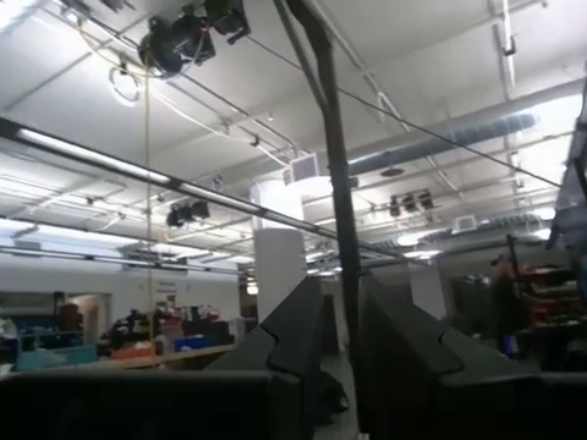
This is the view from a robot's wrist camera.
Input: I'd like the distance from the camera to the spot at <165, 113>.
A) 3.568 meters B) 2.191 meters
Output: A) 3.568 meters
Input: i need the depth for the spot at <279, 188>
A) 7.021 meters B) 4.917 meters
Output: B) 4.917 meters
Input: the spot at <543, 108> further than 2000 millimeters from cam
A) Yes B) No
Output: A) Yes
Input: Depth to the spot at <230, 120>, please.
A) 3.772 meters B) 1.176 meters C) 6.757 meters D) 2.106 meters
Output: A) 3.772 meters
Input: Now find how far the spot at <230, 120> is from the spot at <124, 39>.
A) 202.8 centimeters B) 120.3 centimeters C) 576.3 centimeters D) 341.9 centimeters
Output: B) 120.3 centimeters
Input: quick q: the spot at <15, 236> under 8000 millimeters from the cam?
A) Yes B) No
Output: A) Yes
